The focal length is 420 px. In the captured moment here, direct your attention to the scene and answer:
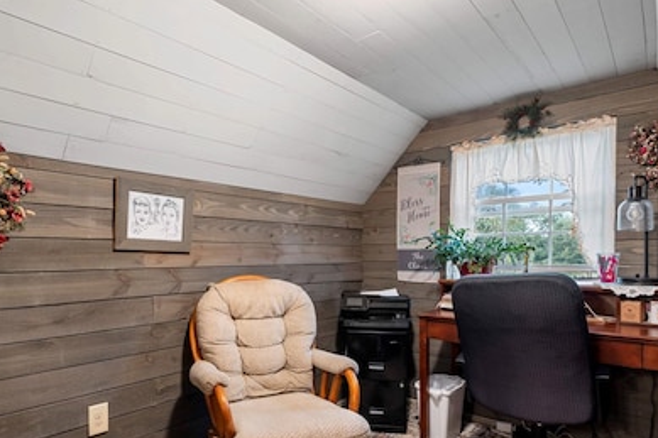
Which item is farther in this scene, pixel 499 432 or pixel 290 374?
pixel 499 432

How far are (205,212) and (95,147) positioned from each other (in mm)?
643

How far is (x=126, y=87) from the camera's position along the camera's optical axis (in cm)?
170

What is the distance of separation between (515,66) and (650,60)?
0.65 m

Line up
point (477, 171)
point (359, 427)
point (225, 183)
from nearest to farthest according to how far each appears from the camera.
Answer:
1. point (359, 427)
2. point (225, 183)
3. point (477, 171)

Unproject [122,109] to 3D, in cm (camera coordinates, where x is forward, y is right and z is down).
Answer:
(174, -86, -45)

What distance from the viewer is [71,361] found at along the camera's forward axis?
1635 millimetres

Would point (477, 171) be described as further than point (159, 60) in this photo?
Yes

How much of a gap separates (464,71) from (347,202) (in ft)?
3.99

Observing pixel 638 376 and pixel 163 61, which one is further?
pixel 638 376

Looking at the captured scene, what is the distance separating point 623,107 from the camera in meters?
2.56

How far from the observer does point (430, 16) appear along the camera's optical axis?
1.91 meters

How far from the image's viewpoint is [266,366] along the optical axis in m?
2.02

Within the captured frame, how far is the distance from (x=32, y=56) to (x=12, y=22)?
118 millimetres

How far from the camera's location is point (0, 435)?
4.62 ft

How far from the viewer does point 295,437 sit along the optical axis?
1484mm

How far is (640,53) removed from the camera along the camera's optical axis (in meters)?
2.33

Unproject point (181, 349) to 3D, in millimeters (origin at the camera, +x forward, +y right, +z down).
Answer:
(2047, -762, 674)

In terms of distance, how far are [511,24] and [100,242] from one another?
2.04m

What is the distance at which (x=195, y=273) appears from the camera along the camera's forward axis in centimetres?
216

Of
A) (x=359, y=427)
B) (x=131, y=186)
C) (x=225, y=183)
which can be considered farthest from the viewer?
(x=225, y=183)

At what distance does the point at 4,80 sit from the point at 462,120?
2635 mm
